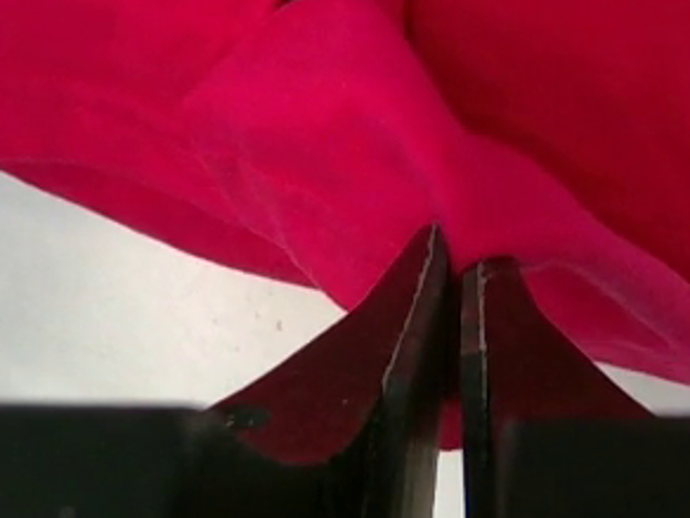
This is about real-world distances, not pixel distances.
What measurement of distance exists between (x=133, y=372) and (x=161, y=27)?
0.19 m

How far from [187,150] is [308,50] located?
0.146 ft

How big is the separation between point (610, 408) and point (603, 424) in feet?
0.15

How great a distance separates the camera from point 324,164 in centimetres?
16.7

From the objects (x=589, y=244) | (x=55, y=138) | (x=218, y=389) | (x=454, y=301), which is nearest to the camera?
(x=454, y=301)

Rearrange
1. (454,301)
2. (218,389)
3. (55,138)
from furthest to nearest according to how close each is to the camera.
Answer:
(218,389) > (55,138) > (454,301)

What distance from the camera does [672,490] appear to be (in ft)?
0.10

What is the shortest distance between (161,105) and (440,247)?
0.345ft

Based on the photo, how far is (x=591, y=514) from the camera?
0.102 ft

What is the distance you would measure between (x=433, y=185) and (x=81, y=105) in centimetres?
11.0

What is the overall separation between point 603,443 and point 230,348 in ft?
1.03

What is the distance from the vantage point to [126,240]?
35.4 cm

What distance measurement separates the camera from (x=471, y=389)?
0.287 ft

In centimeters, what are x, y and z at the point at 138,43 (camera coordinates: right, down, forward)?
(-4.6, -4.9, 21.5)

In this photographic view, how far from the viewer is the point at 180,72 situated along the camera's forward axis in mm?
214

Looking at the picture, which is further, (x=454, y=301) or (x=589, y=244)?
(x=589, y=244)

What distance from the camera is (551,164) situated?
236 millimetres

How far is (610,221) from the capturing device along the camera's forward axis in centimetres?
23.1

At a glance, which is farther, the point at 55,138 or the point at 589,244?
the point at 55,138

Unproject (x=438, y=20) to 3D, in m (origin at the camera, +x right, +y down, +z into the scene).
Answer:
(0.025, -0.064, 0.242)

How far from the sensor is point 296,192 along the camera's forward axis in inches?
6.90

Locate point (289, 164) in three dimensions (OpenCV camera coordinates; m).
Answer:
(-0.010, -0.018, 0.175)
